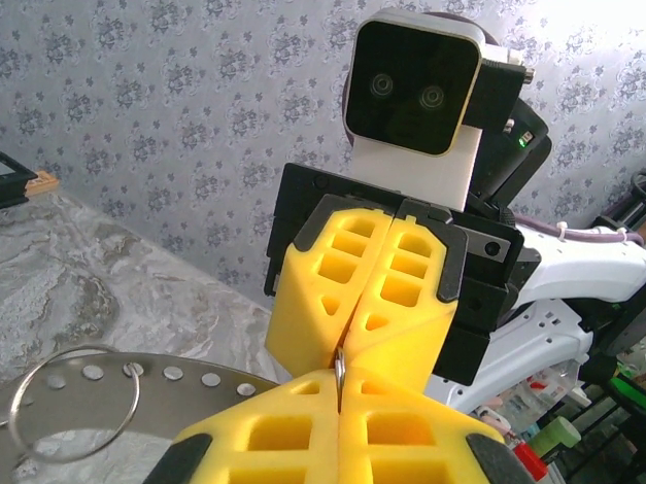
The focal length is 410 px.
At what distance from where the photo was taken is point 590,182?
66.4 cm

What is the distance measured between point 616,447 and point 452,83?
8.619 ft

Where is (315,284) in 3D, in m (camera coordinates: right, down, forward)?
(-0.002, 0.011, 0.107)

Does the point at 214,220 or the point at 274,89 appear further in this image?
the point at 214,220

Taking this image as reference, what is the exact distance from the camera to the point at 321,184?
0.162 metres

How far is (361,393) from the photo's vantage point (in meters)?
0.077

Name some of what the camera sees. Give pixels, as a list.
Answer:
- grey perforated curved plate (192, 390)

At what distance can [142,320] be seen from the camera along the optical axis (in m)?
0.503

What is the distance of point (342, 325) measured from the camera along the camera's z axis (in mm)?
98

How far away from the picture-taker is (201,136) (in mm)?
661

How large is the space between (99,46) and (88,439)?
0.555 meters

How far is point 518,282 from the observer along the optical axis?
293mm

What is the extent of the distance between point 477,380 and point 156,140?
23.23 inches

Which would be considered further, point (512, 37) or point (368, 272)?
point (512, 37)

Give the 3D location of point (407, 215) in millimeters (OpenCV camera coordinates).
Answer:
(30, -9, 143)

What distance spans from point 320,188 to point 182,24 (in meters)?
0.572

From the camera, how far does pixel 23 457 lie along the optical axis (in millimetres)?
313

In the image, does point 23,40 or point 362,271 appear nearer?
point 362,271
